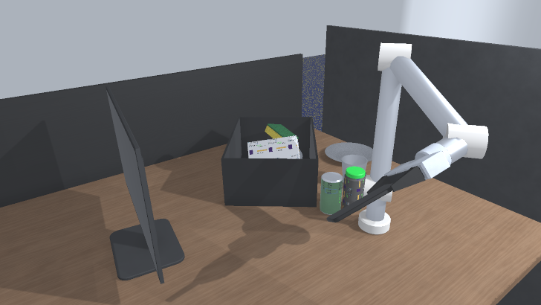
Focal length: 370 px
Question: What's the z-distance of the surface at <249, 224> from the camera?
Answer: about 112.6 centimetres

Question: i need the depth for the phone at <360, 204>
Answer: about 67.6 centimetres

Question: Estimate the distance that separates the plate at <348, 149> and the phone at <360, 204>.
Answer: about 94.5 centimetres

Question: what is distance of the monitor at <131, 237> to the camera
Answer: about 106.0 centimetres

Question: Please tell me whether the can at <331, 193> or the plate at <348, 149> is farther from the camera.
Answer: the plate

